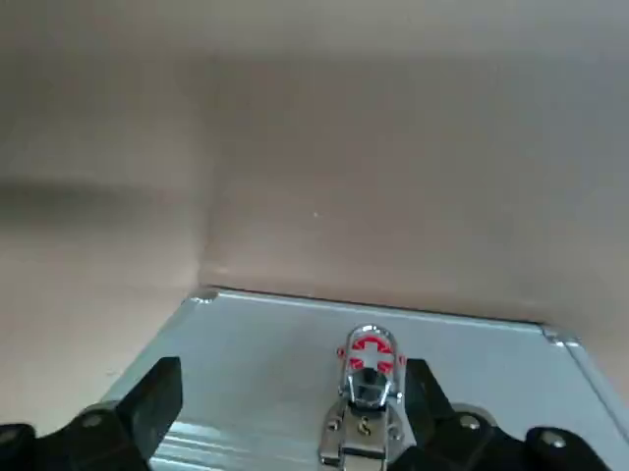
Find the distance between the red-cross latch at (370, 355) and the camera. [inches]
8.0 inches.
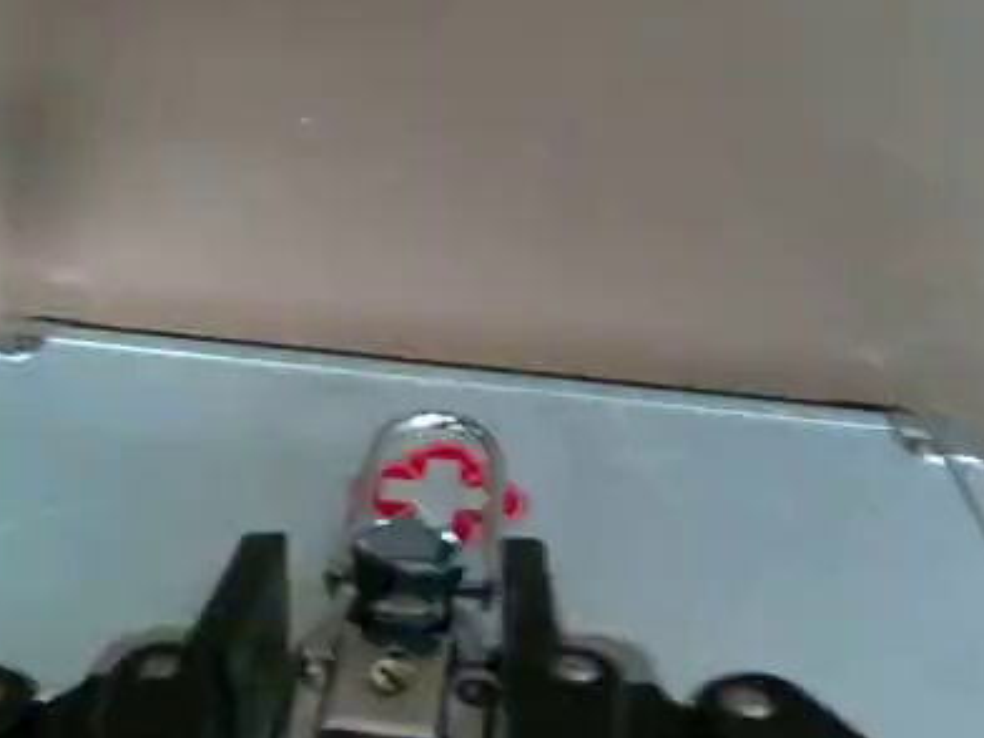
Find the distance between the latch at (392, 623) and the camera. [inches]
5.8 inches.
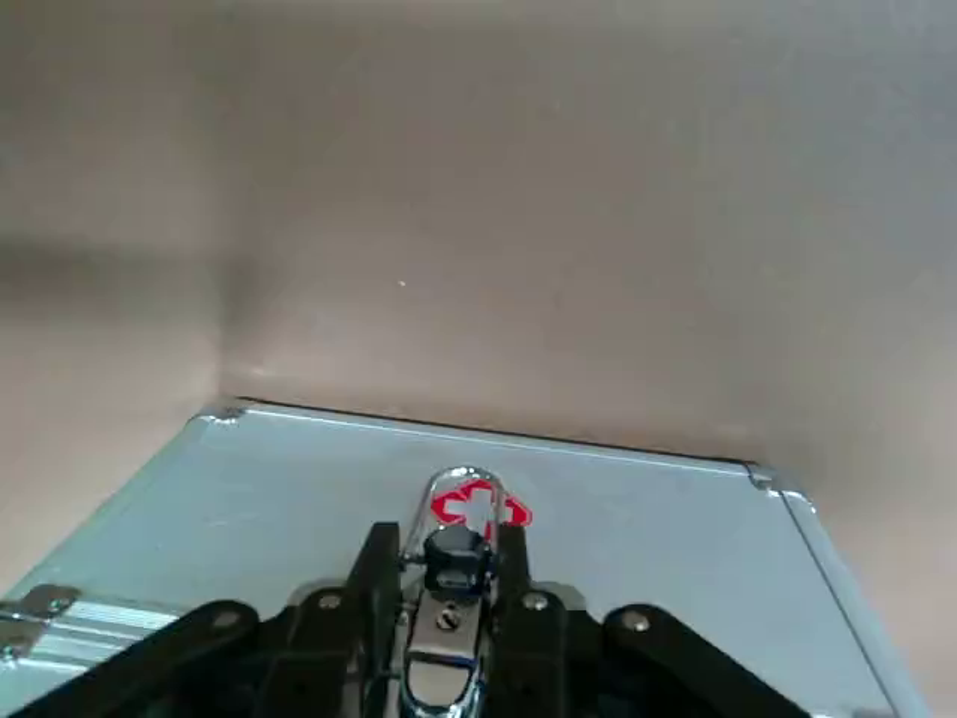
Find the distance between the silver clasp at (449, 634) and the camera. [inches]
5.3 inches.
